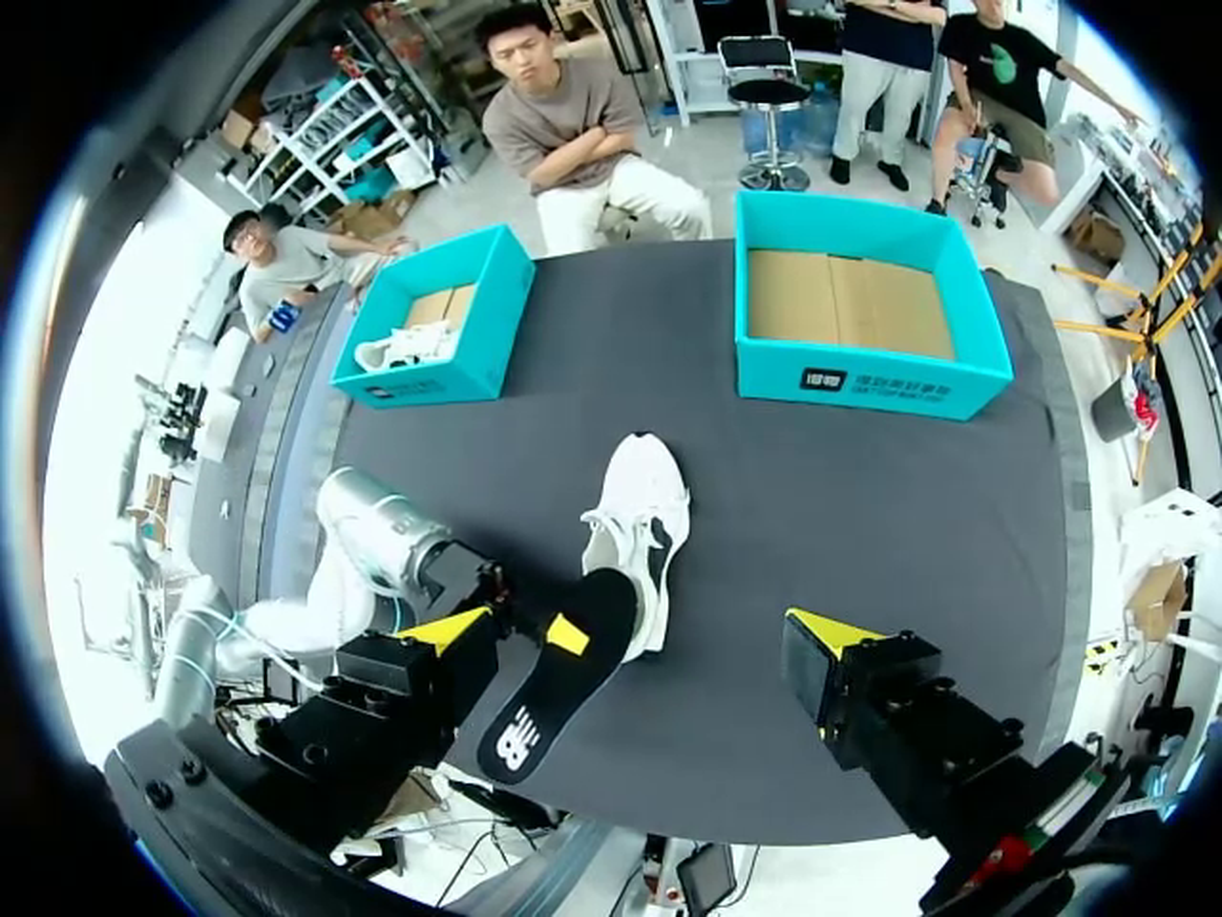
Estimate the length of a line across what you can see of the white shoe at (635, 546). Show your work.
Real size ~ 27.9 cm
Edge pixels: (635, 434), (635, 658)
Size in the image = 658 - 434 = 224 px
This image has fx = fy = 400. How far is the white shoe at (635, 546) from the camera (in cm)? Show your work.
Depth = focal length * real size / size in the image = 400 * 27.9 / 224 = 49.8 cm
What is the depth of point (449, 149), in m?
2.15
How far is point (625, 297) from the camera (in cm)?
64.7
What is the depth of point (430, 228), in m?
2.29
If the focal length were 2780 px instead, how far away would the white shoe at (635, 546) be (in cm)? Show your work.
Depth = focal length * real size / size in the image = 2780 * 27.9 / 224 = 346.3 cm
